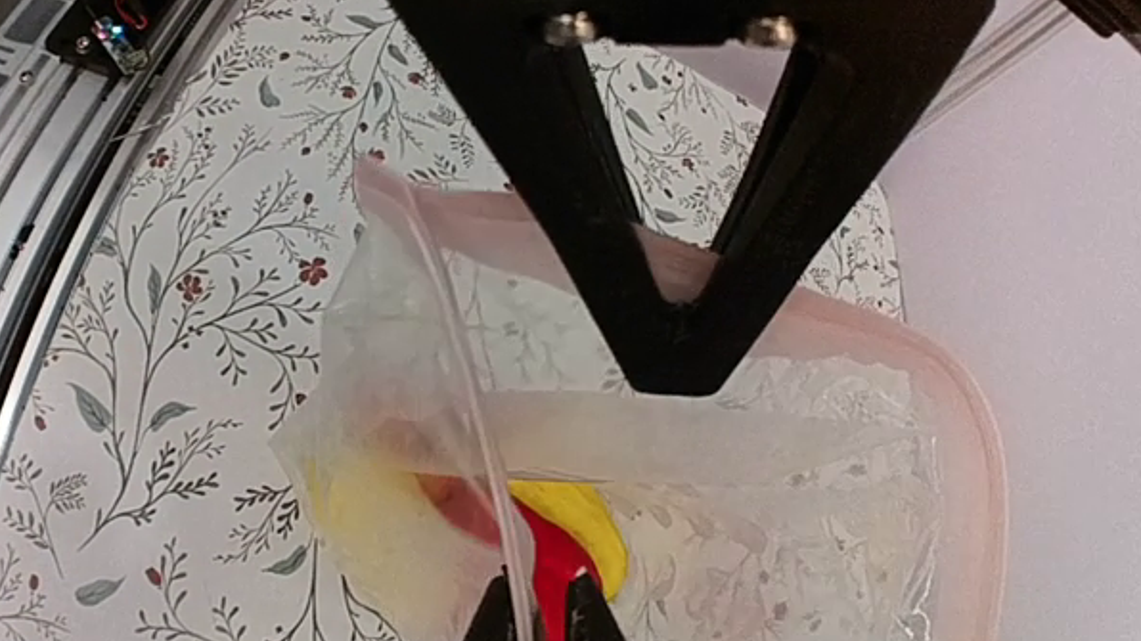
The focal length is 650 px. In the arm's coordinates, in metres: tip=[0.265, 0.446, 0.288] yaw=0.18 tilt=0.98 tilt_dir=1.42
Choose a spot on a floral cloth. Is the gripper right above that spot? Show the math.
Floral cloth: pixel (154, 588)
Where the gripper would land: (322, 568)
Offset right in the image ≈ -0.091 m
Offset up in the image ≈ -0.022 m
Image right, in the arm's axes = (cos(yaw), sin(yaw)) = (cos(0.18), sin(0.18)) = (0.984, 0.179)
Image up, in the arm's axes = (-sin(yaw), cos(yaw)) = (-0.179, 0.984)
Move = offset right * image right + offset up * image up = -0.091 * (0.984, 0.179) + (-0.022) * (-0.179, 0.984) = (-0.086, -0.038) m
Target = tip + move = (0.265, 0.446) + (-0.086, -0.038) = (0.179, 0.408) m
Length of the move = sqrt((-0.086)^2 + (-0.038)^2) = 0.094 m
Lined up (within 0.02 m)? 0.094 >= 0.02, so no
